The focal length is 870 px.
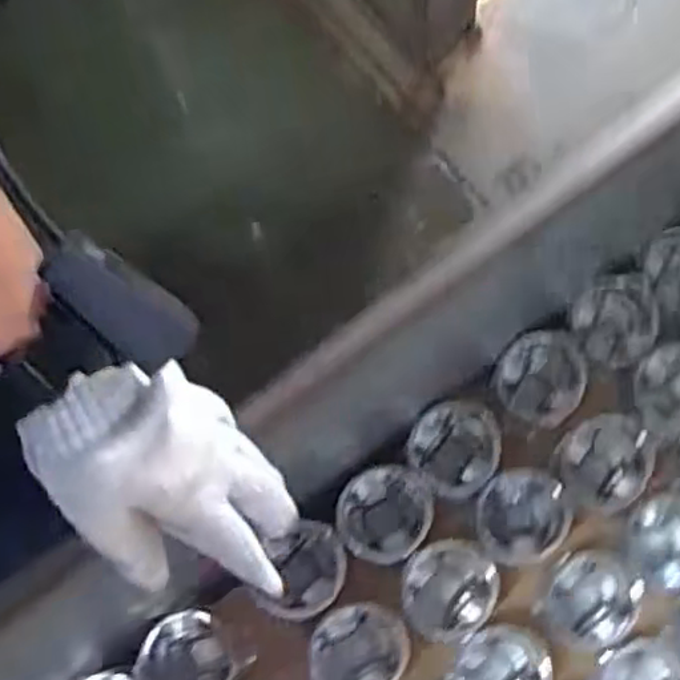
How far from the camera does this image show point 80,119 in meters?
1.608

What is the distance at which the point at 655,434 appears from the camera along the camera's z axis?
0.859m

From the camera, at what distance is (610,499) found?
829mm

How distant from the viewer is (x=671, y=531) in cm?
85.5

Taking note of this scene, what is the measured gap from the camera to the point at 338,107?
1.548m

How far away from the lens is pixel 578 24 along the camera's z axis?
1.459 metres

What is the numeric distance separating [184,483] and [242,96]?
127.2cm

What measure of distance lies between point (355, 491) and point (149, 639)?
0.237m

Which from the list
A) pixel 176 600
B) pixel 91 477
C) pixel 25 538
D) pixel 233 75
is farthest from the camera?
pixel 233 75

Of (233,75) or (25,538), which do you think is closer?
(25,538)

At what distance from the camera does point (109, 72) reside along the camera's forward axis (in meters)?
1.598

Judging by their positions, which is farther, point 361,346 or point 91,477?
point 361,346

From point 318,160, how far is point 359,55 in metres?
0.185

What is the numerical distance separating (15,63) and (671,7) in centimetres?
111.2

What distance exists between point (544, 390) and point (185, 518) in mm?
544

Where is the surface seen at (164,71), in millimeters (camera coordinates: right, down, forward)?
(-303, -467, 1601)

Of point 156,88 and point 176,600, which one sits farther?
point 156,88

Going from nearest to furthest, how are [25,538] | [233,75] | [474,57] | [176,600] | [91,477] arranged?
[91,477], [25,538], [176,600], [474,57], [233,75]

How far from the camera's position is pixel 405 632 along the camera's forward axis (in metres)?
0.827

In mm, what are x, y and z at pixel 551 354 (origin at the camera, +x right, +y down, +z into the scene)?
(225, 17, 902)

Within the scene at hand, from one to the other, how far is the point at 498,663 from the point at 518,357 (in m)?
0.312

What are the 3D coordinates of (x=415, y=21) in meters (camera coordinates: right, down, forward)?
(0.126, -0.501, 1.417)

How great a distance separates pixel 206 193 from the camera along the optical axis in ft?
5.252
